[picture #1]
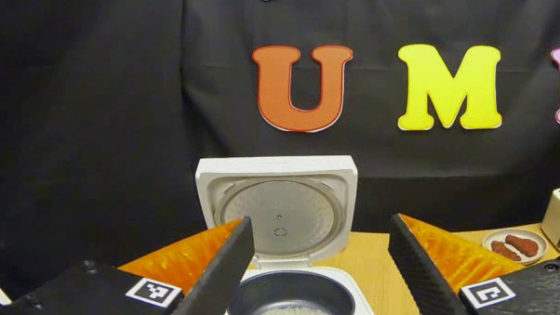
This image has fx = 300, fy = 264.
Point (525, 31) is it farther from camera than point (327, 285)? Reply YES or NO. YES.
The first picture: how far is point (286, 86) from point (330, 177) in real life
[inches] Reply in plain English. The vector from point (330, 177) to point (286, 86) has a length of 21.3 in.
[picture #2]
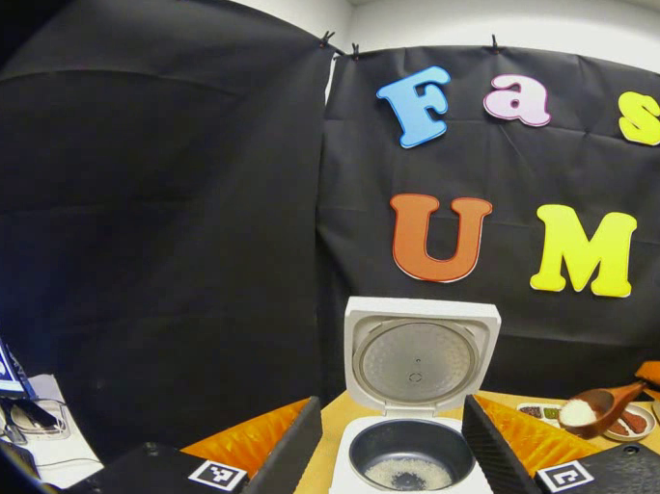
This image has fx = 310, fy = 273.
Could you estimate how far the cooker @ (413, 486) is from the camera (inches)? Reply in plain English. The camera is separated from the cooker @ (413, 486) by 13.2 in.
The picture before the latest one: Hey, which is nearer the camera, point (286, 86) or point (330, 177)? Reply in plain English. The nearer to the camera, of point (286, 86) and point (330, 177), is point (330, 177).
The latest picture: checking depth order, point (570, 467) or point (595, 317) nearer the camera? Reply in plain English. Weighing point (570, 467) against point (595, 317) for camera distance, the nearer is point (570, 467).
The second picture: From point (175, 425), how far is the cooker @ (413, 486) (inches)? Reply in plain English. The direct distance between point (175, 425) and the cooker @ (413, 486) works out to 26.7 in.
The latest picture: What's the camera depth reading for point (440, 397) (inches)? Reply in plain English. The z-distance from the camera to point (440, 397) is 16.7 in.
